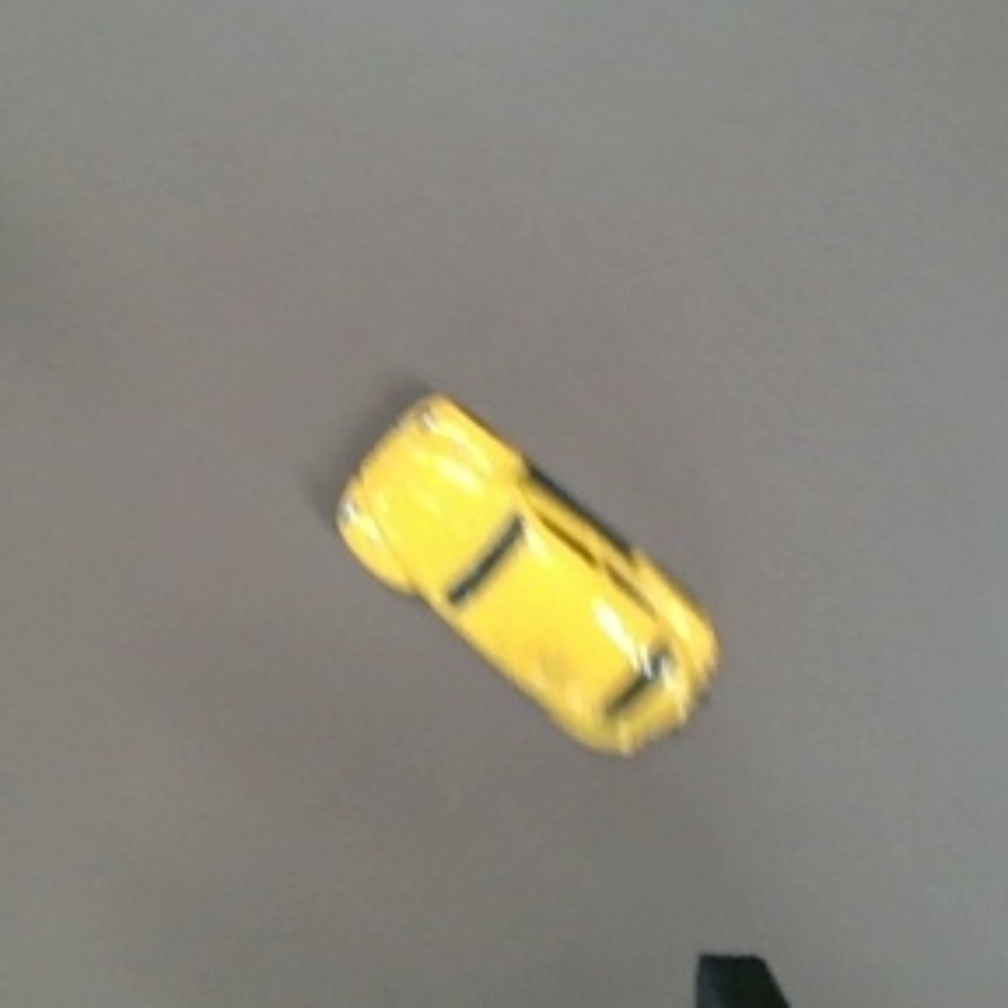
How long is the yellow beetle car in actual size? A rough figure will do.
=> The overall length of the yellow beetle car works out to 0.11 metres.
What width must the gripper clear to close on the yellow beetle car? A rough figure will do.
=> From the image, the width of the yellow beetle car is estimated at 0.05 metres.
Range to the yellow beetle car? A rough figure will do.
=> Looking through the camera, the yellow beetle car is about 0.34 metres away.
